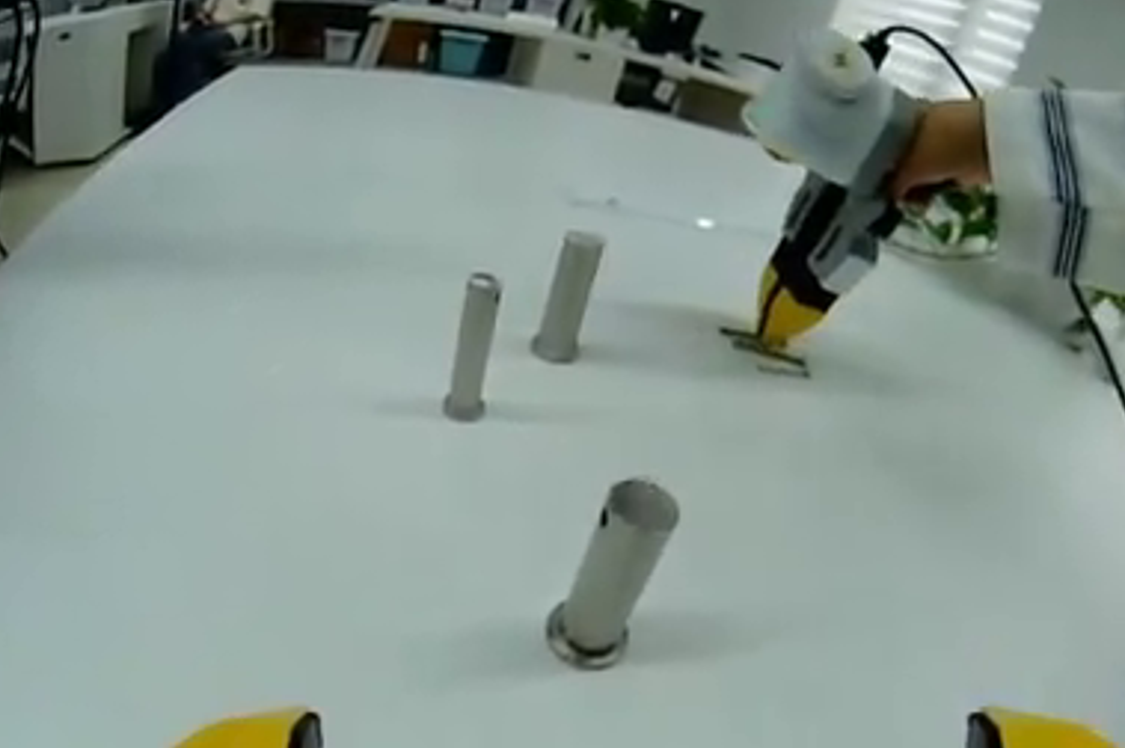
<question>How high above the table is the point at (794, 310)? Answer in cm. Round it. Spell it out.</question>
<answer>Three centimetres</answer>
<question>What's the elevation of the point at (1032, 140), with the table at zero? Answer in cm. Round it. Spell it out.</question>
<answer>Twenty centimetres</answer>
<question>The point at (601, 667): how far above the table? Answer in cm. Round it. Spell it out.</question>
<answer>Zero centimetres</answer>
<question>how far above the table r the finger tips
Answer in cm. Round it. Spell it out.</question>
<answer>Six centimetres</answer>
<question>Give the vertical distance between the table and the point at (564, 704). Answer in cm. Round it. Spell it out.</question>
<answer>Zero centimetres</answer>
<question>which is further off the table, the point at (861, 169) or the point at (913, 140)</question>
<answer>The point at (913, 140)</answer>
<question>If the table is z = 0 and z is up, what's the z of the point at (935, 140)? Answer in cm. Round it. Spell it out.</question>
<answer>Seventeen centimetres</answer>
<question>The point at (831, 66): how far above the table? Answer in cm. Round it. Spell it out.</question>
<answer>Eighteen centimetres</answer>
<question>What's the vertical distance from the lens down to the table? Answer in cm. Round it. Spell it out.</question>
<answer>Seventeen centimetres</answer>
